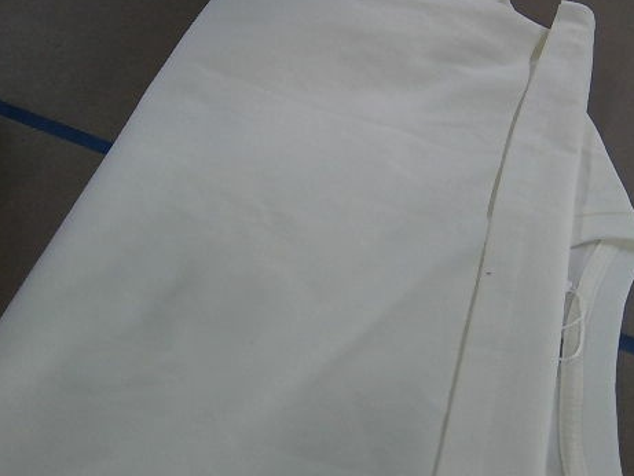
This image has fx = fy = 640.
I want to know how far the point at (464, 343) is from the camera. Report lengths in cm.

It's 33.2 cm away.

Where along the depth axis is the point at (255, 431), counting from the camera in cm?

Around 30.3 cm.

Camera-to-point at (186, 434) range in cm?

Roughly 30.2 cm from the viewpoint.

